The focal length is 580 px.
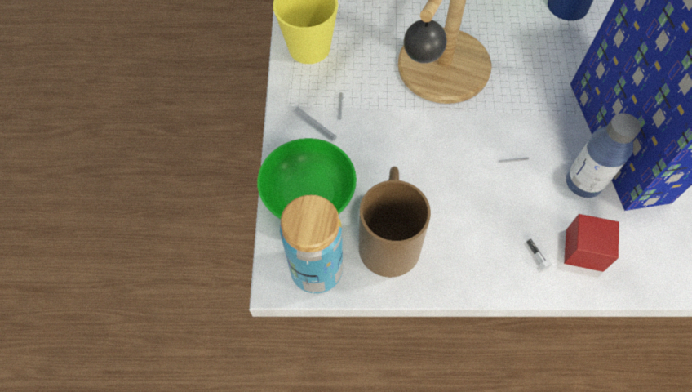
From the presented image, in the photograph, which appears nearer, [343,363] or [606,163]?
[606,163]

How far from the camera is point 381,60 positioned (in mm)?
817

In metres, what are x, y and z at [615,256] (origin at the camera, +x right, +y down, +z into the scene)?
(0.291, 0.066, 0.631)

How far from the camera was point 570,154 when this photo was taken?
0.744m

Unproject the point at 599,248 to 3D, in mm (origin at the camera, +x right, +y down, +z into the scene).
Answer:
(275, 57, 636)

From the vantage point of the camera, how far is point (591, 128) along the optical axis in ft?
2.477

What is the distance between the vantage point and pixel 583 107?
0.768 m

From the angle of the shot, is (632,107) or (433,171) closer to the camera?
(632,107)

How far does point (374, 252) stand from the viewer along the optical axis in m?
0.619

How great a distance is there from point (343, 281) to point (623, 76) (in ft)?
1.294

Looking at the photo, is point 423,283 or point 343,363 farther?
point 343,363

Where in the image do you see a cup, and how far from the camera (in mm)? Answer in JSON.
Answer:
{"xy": [308, 38], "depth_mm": 757}

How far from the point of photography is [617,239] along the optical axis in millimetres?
641

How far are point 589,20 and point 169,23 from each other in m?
1.562

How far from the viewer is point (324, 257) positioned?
567 mm

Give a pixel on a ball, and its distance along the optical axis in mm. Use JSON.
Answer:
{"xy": [425, 42], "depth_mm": 522}

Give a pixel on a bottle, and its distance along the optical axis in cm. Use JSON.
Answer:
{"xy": [603, 156], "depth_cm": 64.0}

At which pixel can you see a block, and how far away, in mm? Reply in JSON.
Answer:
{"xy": [592, 242], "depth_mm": 639}

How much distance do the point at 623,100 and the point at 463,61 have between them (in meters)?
0.213

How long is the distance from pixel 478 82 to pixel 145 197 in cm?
121.4

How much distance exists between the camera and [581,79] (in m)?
0.762
